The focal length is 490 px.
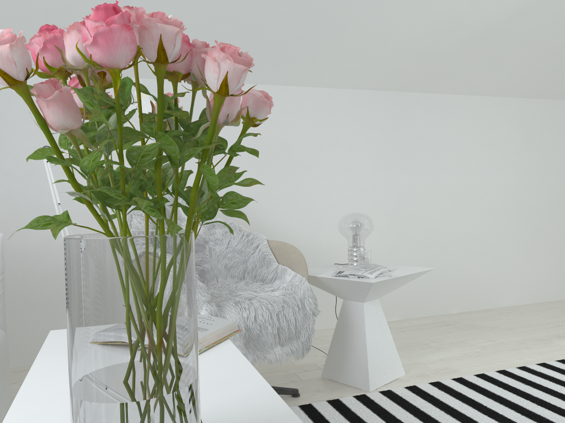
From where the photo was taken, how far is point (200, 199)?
0.62 m

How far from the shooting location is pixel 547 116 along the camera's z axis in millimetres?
3917

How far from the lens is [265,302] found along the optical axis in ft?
6.34

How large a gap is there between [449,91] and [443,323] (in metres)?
1.67

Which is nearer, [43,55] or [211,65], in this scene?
[211,65]

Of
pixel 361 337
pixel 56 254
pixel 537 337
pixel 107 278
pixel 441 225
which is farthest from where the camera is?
pixel 441 225

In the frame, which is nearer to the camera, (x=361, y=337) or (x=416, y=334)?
(x=361, y=337)

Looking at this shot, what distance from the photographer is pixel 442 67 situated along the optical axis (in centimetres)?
334

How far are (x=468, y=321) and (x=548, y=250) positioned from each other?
112 cm

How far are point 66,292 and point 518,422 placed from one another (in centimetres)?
183

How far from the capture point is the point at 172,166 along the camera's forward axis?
578 millimetres

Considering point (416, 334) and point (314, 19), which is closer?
point (314, 19)

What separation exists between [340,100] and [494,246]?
1.65 metres

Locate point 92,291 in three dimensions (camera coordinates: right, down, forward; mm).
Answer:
(-219, 93, 565)

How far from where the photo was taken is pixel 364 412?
1966 millimetres

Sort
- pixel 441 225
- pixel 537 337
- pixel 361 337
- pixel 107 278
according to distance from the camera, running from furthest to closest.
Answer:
1. pixel 441 225
2. pixel 537 337
3. pixel 361 337
4. pixel 107 278

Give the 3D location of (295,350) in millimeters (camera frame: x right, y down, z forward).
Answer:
(53, 572, 2008)

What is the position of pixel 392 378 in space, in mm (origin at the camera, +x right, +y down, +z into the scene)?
(515, 787, 2299)

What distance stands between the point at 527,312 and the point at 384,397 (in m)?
2.01

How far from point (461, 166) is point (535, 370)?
5.53 ft

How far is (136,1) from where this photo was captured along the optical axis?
8.09ft

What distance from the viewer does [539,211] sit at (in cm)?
390

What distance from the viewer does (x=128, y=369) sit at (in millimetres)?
564
